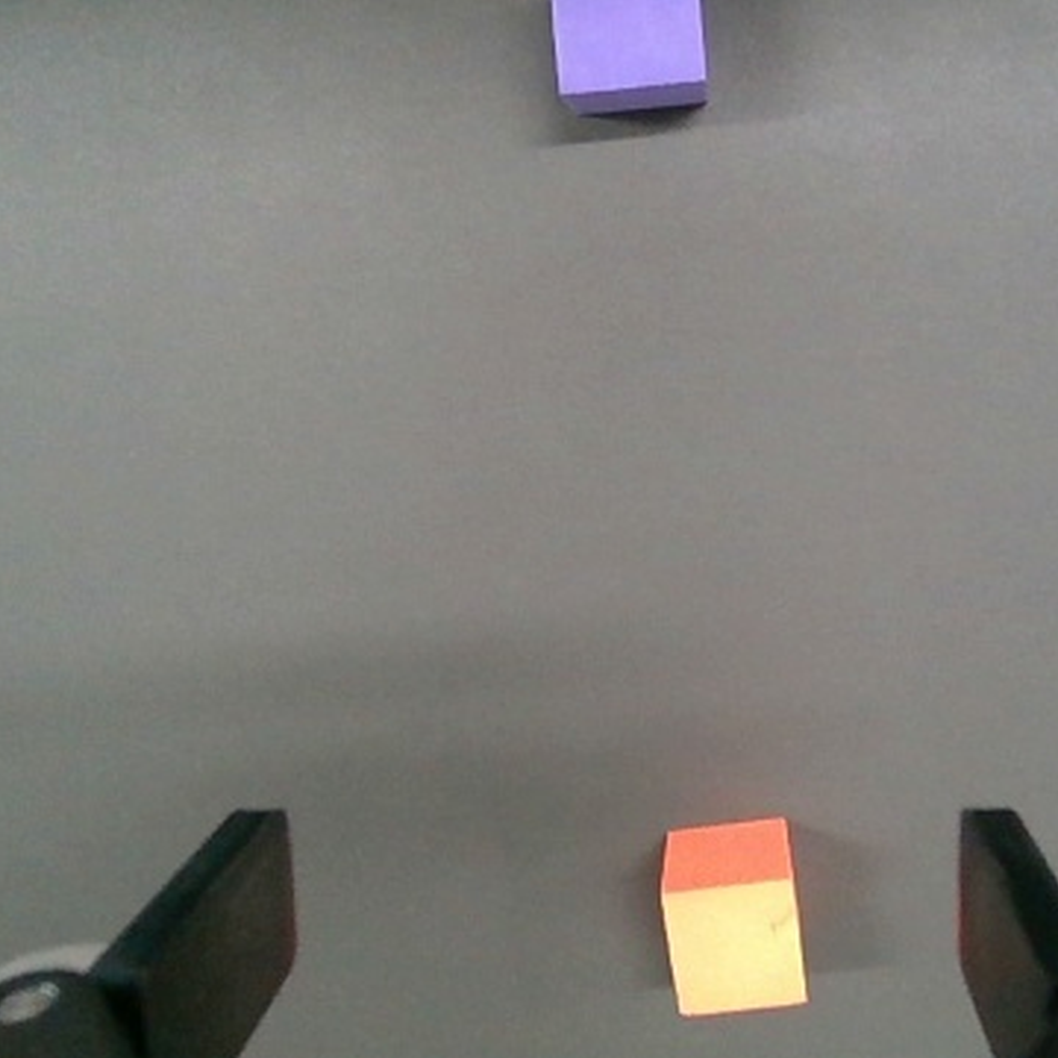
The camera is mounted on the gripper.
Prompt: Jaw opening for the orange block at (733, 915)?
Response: 6.2 cm

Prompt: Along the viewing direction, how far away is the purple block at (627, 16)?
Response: 46.0 cm

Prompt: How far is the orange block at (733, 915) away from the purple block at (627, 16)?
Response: 39.4 cm

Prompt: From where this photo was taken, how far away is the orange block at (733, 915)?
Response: 51.6 cm

